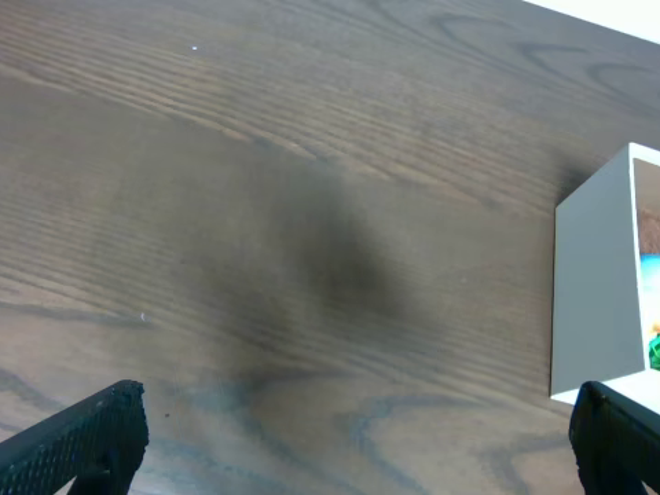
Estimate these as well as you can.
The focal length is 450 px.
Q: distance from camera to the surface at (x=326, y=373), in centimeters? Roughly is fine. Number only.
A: 33
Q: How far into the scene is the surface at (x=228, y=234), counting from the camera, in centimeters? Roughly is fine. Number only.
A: 36
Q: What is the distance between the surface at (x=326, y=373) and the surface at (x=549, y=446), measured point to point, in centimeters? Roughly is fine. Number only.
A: 18
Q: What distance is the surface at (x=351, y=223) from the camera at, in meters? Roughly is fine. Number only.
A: 0.38
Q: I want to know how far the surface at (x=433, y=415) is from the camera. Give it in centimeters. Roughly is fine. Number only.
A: 32
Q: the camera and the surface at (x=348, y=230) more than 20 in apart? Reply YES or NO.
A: NO.
